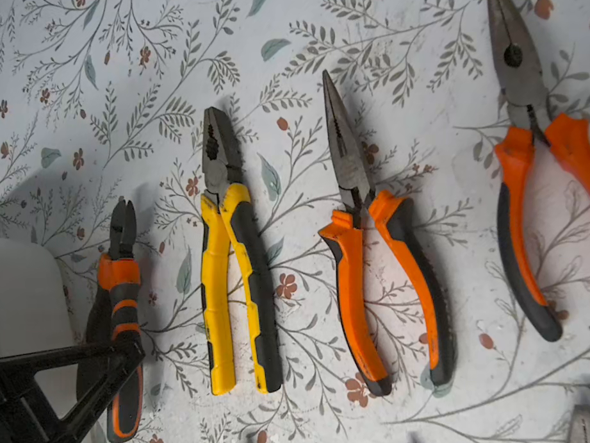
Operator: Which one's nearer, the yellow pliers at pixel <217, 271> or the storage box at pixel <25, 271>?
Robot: The yellow pliers, it seems.
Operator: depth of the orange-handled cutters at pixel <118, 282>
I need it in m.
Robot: 0.320 m, roughly.
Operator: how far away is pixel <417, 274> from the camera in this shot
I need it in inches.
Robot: 8.2 in from the camera.
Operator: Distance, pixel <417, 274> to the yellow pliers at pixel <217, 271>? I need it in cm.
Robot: Just about 14.0 cm.
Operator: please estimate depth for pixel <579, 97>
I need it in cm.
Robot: Somewhere near 19.0 cm.
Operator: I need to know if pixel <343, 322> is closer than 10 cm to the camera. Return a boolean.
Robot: false
